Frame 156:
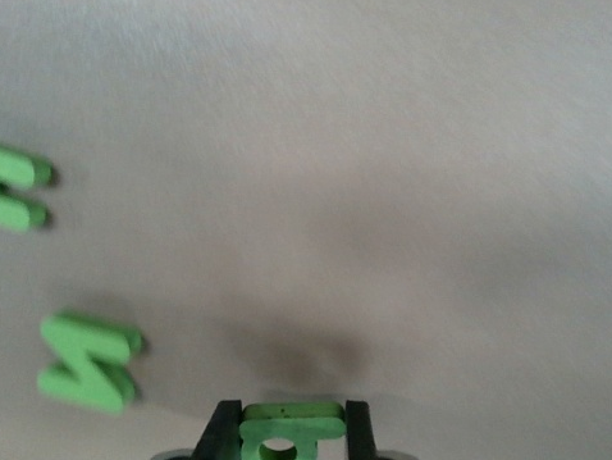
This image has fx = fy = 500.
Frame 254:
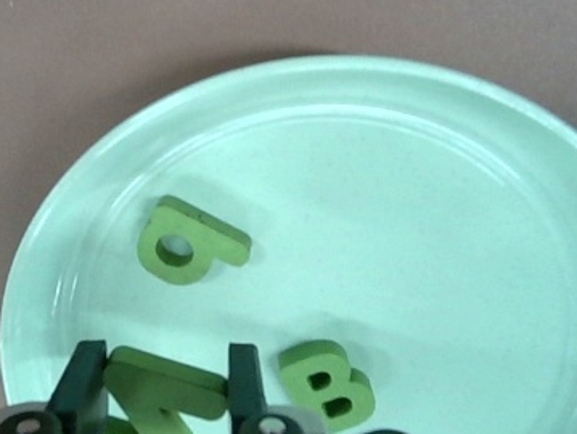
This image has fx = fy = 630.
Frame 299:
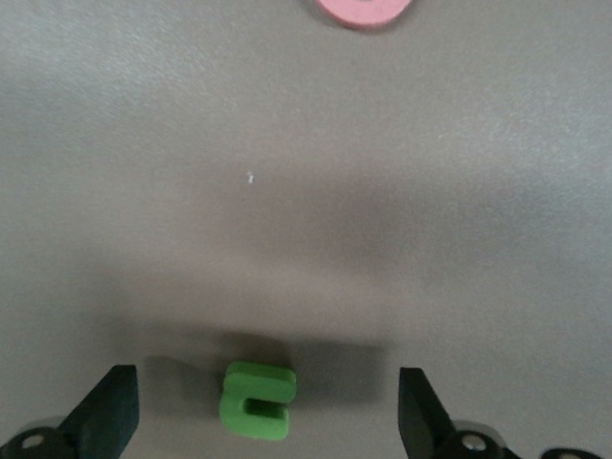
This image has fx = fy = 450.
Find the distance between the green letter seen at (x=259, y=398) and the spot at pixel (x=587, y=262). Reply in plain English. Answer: Between the green letter seen at (x=259, y=398) and the spot at pixel (x=587, y=262), the distance is 0.12 meters.
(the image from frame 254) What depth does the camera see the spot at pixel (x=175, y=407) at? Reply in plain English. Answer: The camera sees the spot at pixel (x=175, y=407) at a depth of 0.15 meters.
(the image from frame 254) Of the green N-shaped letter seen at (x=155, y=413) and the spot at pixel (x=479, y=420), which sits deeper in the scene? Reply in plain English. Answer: Of the green N-shaped letter seen at (x=155, y=413) and the spot at pixel (x=479, y=420), the one farther from the camera is the spot at pixel (x=479, y=420).
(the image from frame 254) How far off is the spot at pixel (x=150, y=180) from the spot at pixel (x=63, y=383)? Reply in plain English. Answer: Measured in 3D, the distance from the spot at pixel (x=63, y=383) to the spot at pixel (x=150, y=180) is 0.07 meters.
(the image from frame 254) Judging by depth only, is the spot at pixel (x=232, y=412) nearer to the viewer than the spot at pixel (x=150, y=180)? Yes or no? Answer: yes
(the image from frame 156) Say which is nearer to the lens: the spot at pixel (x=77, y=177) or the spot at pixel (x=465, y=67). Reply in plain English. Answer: Of the spot at pixel (x=465, y=67) and the spot at pixel (x=77, y=177), the one nearer the lens is the spot at pixel (x=465, y=67).
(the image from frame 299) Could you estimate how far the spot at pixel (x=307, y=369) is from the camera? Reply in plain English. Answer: The image puts the spot at pixel (x=307, y=369) at a depth of 0.16 meters.
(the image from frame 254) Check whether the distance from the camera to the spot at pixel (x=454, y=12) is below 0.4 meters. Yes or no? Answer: yes
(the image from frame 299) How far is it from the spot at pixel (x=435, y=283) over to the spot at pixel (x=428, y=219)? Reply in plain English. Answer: The real-world distance between the spot at pixel (x=435, y=283) and the spot at pixel (x=428, y=219) is approximately 0.02 meters.
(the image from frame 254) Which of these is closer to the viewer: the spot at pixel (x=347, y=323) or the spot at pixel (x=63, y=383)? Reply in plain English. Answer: The spot at pixel (x=347, y=323) and the spot at pixel (x=63, y=383) differ in depth, and the closer of them is the spot at pixel (x=63, y=383).
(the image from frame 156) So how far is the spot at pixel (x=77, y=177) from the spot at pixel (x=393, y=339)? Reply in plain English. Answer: The vector from the spot at pixel (x=77, y=177) to the spot at pixel (x=393, y=339) has a length of 0.11 meters.
